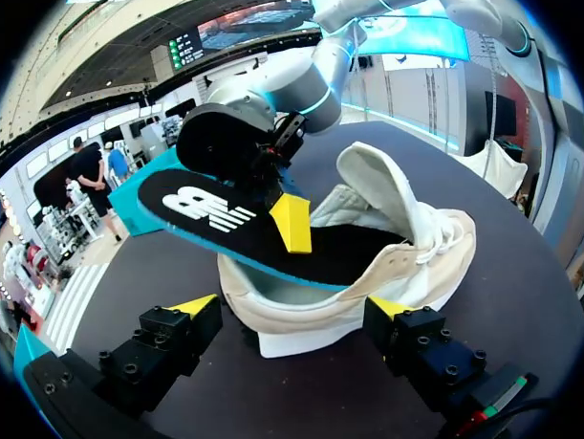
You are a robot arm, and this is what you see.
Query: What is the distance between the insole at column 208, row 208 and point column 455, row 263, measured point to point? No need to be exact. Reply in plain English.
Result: I'd say 0.20m.
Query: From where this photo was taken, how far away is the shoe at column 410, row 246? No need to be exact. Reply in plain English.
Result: Maybe 0.12m.
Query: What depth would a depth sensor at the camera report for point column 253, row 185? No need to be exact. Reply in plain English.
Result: Its depth is about 0.19m.
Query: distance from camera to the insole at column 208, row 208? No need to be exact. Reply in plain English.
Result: Approximately 0.12m.
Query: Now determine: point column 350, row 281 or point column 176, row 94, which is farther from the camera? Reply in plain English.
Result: Point column 176, row 94 is the more distant one.
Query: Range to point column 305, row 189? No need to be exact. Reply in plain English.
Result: Depth: 0.42m.
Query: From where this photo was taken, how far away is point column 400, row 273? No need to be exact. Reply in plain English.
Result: Roughly 0.13m from the viewpoint.
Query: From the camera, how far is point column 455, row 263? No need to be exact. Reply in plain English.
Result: About 0.13m.
